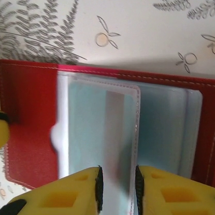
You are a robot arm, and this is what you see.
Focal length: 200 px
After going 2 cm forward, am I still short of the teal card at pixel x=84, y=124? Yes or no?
Yes.
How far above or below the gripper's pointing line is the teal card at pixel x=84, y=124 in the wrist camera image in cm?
Up by 0.6 cm.
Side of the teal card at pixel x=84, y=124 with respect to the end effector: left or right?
Left.
